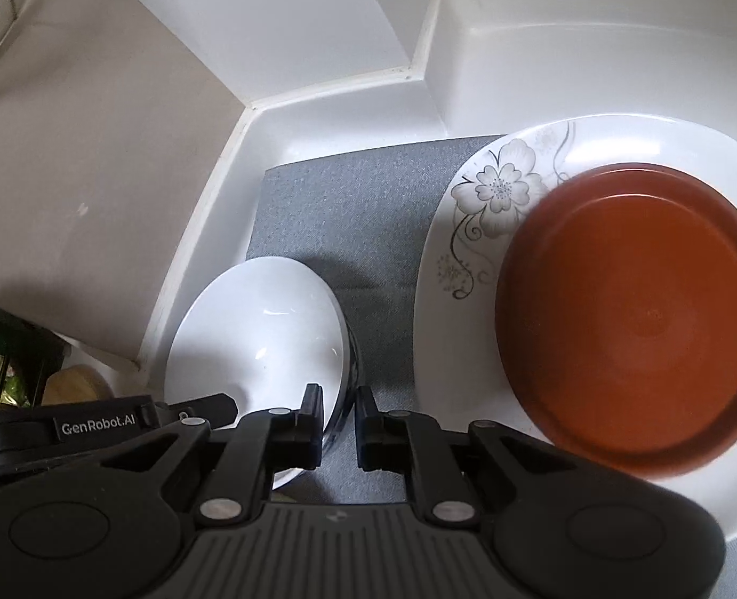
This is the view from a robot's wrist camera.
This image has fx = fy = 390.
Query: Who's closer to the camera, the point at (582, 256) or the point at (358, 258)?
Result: the point at (582, 256)
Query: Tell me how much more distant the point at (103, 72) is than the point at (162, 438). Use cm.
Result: 10.0 centimetres
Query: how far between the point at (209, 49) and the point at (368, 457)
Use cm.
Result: 28.4 centimetres
